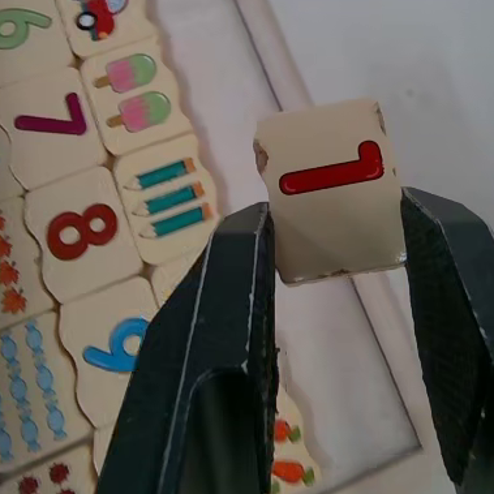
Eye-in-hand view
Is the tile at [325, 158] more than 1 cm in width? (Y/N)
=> Y.
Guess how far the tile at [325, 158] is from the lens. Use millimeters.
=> About 98 mm.
